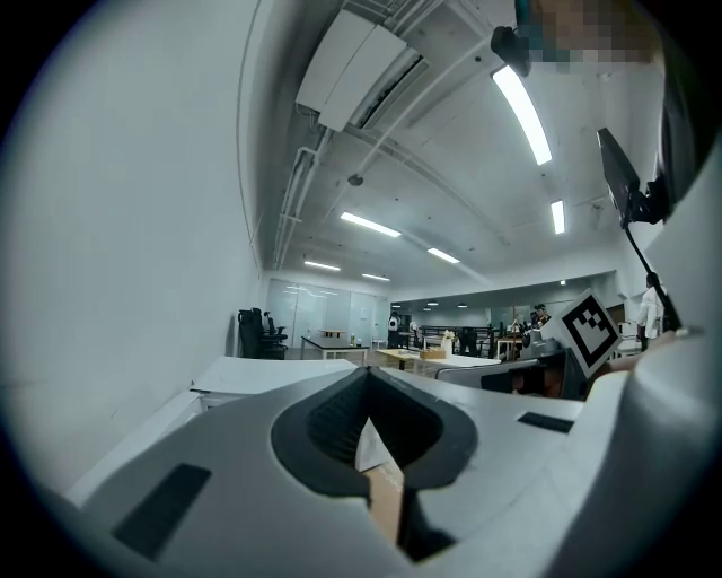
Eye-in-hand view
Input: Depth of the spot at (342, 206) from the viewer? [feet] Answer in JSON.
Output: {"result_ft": 11.6}
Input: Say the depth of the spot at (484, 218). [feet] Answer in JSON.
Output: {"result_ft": 9.9}
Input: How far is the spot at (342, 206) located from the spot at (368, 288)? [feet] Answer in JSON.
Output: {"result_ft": 9.7}
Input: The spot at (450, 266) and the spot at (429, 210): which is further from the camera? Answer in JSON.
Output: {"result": "spot at (450, 266)"}
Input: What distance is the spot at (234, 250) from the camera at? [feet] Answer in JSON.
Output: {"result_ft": 4.7}
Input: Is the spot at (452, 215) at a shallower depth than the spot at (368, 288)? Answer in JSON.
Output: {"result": true}
